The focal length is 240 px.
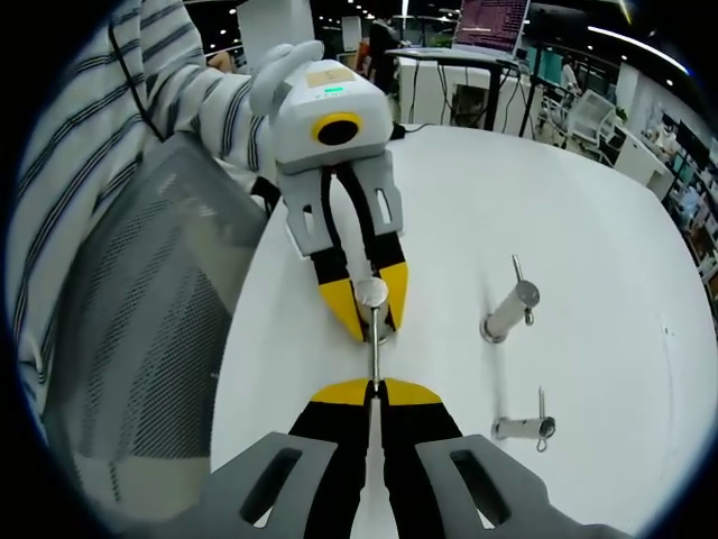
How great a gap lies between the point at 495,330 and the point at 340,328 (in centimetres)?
12.6

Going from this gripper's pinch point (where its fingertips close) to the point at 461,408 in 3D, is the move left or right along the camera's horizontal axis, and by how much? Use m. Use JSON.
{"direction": "right", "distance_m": 0.065}

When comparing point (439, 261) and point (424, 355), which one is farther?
point (439, 261)

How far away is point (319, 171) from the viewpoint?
0.151 m

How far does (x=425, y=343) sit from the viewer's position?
0.593 ft

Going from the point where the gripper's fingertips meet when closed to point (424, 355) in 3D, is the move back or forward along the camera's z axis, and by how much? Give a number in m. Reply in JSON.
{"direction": "forward", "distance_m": 0.050}

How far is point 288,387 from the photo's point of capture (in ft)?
0.547

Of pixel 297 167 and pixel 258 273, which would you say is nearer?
pixel 297 167

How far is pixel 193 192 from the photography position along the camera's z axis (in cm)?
19.8

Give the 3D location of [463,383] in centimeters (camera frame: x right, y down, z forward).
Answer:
(7.2, 8.3, 15.9)

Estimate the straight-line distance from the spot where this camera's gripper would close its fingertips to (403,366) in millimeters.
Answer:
52

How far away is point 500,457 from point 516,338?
0.520ft

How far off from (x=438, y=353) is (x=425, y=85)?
1984 mm

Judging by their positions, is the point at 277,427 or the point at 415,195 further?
the point at 415,195

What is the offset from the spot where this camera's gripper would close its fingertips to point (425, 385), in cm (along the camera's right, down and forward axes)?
(3.8, 2.1, 3.6)

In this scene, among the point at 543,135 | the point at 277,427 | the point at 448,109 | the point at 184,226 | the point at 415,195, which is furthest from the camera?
the point at 543,135

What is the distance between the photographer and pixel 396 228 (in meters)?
0.161

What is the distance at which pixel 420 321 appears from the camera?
0.628ft

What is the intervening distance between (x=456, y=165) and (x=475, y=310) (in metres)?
0.239

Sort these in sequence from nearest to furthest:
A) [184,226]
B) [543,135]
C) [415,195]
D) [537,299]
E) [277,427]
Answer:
[537,299], [277,427], [184,226], [415,195], [543,135]

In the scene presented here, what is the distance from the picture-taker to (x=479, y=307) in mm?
193

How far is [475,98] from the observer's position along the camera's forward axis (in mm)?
1522

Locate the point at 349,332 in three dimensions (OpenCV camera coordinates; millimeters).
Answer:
(-16, 47, 191)

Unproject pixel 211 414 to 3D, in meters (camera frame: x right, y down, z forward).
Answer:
(-0.168, 0.149, 0.179)

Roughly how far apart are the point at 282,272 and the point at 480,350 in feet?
0.654

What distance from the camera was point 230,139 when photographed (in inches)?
7.59

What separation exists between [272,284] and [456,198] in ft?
0.780
